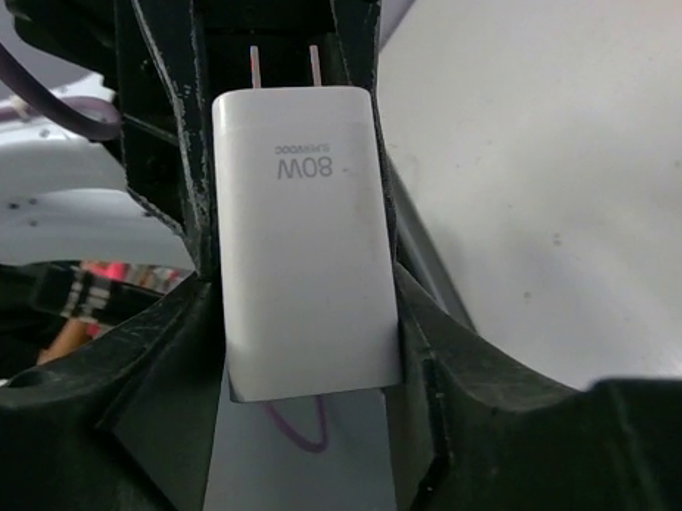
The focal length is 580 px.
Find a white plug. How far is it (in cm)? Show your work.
Position in the image: (310, 301)
Edge pixels: (291, 88), (317, 393)
Span in pixels = sqrt((317 - 291)**2 + (393 - 88)**2) = 306 px
Actual span ~ 5.6 cm
Distance from the camera = focal length * actual span / span in pixels = 580 * 5.6 / 306 = 10.6 cm
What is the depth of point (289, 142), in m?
0.11
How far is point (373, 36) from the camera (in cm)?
15.8
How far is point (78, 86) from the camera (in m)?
0.34
